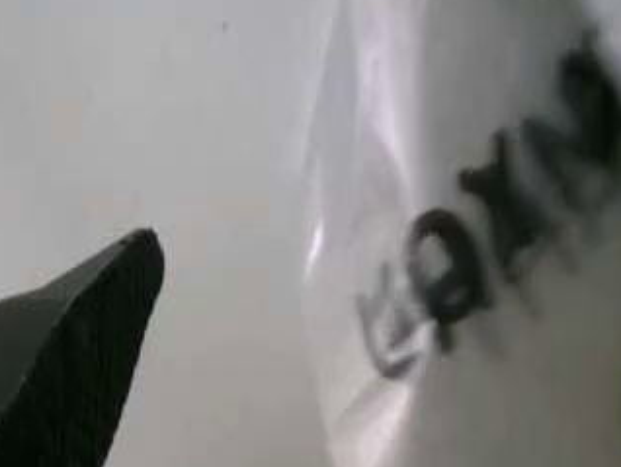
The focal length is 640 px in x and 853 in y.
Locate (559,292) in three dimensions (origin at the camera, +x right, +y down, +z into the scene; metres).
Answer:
(0.086, 0.015, 0.212)

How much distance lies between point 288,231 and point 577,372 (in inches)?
6.04

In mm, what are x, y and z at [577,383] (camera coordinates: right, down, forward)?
(94, 40, 217)

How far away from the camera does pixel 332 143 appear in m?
0.27

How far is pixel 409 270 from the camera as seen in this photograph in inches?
8.60

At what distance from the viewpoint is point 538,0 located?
0.20m

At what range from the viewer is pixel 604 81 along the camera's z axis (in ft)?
0.67

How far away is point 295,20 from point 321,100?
2.8cm

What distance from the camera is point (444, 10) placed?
0.686 feet

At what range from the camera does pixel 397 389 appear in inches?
8.96

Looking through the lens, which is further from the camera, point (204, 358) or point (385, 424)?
point (204, 358)

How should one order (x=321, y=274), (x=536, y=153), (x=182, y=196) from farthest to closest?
(x=182, y=196) → (x=321, y=274) → (x=536, y=153)

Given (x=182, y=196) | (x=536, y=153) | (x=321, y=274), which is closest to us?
(x=536, y=153)

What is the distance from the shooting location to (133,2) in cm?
31.3

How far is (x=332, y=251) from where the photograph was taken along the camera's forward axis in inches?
10.01

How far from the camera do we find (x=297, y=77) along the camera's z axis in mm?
287

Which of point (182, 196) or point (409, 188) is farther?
point (182, 196)

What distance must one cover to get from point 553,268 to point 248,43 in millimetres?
157

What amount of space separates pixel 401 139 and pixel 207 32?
12.3 centimetres

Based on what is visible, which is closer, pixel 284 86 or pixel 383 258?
pixel 383 258

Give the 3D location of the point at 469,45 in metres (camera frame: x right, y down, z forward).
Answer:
(0.053, -0.047, 0.208)

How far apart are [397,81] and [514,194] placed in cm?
5.0

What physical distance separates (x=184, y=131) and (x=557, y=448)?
0.21 meters
